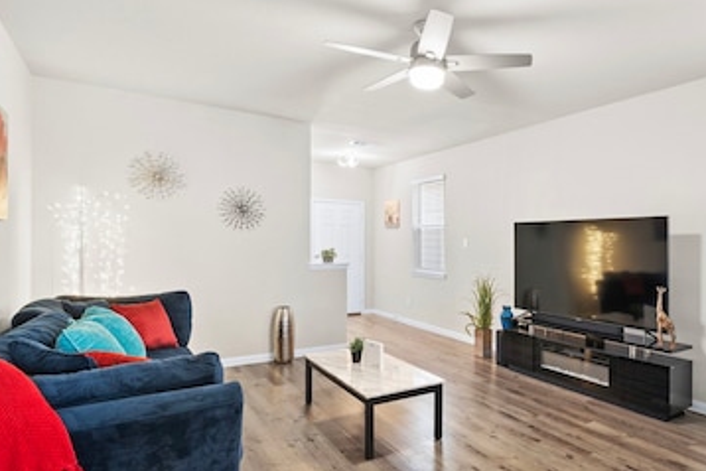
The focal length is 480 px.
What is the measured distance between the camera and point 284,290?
5.28 meters

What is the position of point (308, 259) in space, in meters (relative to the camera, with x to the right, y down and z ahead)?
(-0.41, 0.26, 5.39)

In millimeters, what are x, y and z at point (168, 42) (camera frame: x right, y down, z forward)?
(-1131, -1247, 3372)

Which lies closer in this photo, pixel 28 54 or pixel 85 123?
pixel 28 54

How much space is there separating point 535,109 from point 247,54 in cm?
254

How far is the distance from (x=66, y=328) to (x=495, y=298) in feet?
13.1

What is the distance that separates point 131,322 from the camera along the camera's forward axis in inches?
152

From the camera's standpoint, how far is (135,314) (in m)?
3.91

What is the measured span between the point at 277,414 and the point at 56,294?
219 cm

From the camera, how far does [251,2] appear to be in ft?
8.85

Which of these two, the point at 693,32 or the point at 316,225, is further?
the point at 316,225

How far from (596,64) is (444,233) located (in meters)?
3.48

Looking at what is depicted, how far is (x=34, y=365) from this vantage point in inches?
83.2

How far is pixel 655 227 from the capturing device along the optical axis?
3.27m

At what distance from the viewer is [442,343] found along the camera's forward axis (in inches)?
229

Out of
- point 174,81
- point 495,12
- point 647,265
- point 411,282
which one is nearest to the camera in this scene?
point 495,12

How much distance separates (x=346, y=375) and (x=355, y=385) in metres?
0.23

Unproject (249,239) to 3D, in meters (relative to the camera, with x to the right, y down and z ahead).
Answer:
(-0.97, 0.04, 5.12)

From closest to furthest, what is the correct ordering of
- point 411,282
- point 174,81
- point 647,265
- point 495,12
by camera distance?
point 495,12 → point 647,265 → point 174,81 → point 411,282

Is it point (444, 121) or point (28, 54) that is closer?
point (28, 54)

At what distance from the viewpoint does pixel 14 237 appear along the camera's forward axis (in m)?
3.72

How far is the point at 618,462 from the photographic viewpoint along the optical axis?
254cm

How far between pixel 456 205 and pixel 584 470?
13.1 ft
